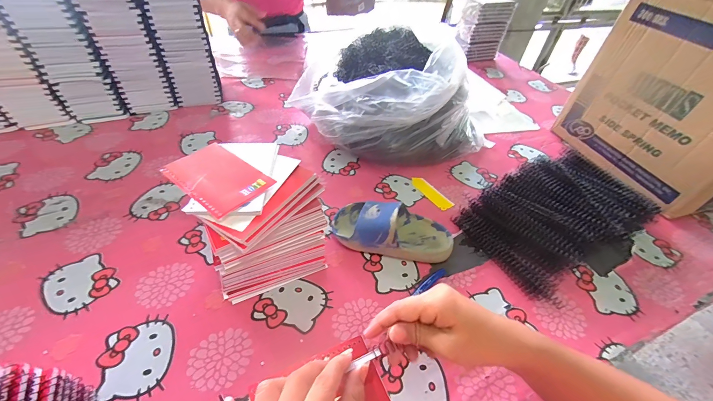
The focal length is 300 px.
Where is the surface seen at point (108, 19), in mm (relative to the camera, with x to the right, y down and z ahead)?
(-441, -322, 535)

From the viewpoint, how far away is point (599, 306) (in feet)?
1.341

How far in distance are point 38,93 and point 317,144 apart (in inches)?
20.57

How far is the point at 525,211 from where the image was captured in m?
0.466

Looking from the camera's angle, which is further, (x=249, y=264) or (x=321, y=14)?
(x=321, y=14)

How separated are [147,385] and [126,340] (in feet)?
0.204

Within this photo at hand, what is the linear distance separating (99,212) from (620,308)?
30.22 inches

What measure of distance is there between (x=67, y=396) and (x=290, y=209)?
25.1cm

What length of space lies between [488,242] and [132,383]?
1.545ft

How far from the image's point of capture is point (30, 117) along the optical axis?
22.99 inches

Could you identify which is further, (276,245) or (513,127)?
(513,127)

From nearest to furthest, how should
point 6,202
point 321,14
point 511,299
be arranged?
point 511,299
point 6,202
point 321,14

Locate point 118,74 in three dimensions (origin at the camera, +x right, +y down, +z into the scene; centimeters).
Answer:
(-46.7, -24.8, 59.1)

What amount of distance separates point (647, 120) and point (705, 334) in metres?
1.397

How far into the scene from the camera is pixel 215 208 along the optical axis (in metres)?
0.329

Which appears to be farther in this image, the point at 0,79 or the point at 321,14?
the point at 321,14

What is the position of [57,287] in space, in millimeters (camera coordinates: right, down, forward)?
(-378, 110, 380)

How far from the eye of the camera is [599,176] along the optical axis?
0.507 metres

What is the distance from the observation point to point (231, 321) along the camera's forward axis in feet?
1.197

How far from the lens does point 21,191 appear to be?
0.484 m

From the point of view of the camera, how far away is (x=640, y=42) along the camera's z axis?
1.777 ft

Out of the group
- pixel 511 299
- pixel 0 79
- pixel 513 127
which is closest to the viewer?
pixel 511 299

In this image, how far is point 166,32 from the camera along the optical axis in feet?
1.912
